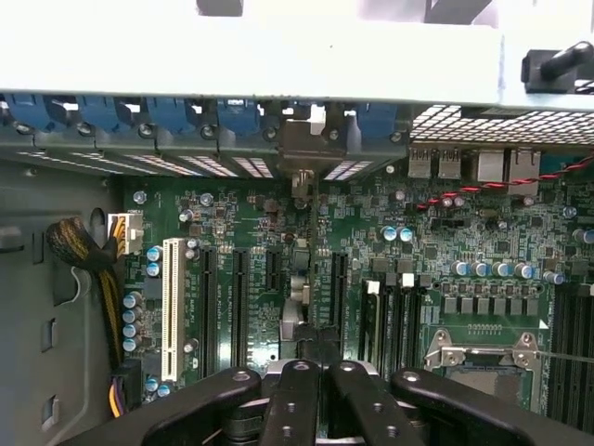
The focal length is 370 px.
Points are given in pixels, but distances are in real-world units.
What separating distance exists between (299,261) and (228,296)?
53 millimetres

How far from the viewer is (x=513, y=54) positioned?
0.254 feet

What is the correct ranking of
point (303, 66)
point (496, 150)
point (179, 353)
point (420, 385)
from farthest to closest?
point (179, 353), point (496, 150), point (420, 385), point (303, 66)

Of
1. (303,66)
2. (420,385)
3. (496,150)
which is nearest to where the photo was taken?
(303,66)

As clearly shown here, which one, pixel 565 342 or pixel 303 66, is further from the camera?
pixel 565 342

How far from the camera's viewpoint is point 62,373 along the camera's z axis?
0.18 metres

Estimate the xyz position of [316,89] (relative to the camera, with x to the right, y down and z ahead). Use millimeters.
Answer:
(4, -29, 77)

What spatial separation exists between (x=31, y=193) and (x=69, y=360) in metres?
0.09

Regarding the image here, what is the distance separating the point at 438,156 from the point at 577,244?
0.362 ft

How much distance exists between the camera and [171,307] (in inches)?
8.52

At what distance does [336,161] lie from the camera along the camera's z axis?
130 mm

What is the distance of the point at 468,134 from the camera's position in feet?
0.56

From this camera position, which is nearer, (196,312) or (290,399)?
(290,399)

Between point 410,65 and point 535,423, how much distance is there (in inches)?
3.22

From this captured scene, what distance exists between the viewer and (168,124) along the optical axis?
0.11 meters

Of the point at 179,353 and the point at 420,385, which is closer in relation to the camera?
the point at 420,385

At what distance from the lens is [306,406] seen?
0.274 ft

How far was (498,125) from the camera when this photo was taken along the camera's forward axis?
15.0 cm

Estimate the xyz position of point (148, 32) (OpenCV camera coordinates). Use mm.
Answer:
(-31, -41, 75)

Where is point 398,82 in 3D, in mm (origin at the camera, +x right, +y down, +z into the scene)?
(22, -31, 77)

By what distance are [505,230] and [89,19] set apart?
0.767ft

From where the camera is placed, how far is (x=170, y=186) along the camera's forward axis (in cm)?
22.4

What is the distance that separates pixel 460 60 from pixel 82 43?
80 mm
